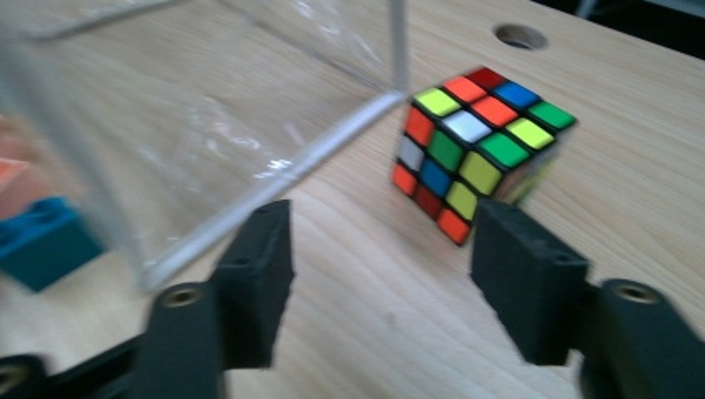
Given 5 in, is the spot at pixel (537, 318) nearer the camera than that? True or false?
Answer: True.
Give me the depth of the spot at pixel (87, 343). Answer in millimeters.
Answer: 144 mm.
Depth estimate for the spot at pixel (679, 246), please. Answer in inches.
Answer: 7.5 in.
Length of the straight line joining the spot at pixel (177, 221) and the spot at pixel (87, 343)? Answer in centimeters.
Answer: 6.3 cm.
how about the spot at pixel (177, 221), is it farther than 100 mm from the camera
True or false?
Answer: True.
